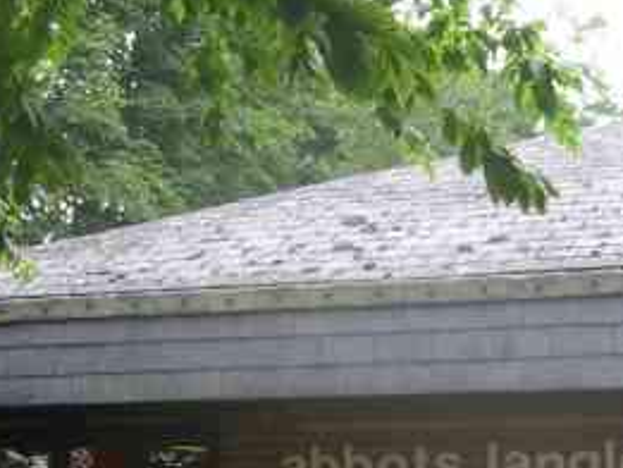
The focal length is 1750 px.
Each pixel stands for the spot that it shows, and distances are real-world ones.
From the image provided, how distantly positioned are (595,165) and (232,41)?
20.7ft

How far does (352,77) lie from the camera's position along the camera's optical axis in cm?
488

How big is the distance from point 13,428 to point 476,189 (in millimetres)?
3748

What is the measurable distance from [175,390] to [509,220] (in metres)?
2.52

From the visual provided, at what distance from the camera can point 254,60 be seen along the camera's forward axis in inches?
249

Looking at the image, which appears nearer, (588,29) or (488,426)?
(488,426)

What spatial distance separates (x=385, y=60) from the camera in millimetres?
5187

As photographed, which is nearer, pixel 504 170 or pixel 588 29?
pixel 504 170

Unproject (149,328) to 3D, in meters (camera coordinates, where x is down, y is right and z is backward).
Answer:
(0.54, -0.93, -10.07)

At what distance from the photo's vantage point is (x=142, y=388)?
32.9 feet

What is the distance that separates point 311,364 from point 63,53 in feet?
11.3

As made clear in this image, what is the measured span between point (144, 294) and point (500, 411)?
216cm

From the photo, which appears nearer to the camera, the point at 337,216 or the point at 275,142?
the point at 337,216

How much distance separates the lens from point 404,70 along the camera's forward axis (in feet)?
17.4

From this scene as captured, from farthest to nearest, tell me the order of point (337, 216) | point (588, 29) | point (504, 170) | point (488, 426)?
point (588, 29) → point (337, 216) → point (488, 426) → point (504, 170)

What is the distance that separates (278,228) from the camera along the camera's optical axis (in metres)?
11.9

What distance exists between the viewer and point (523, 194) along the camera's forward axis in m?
5.69

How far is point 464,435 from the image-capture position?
1014 cm

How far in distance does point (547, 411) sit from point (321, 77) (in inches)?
193

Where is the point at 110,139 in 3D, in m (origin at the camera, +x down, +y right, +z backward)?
(-1.38, -2.94, -25.83)

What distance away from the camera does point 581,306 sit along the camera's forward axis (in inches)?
361

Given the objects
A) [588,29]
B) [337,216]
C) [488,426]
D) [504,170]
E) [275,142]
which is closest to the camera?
[504,170]

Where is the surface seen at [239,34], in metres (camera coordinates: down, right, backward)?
(-0.73, -0.26, -6.46)
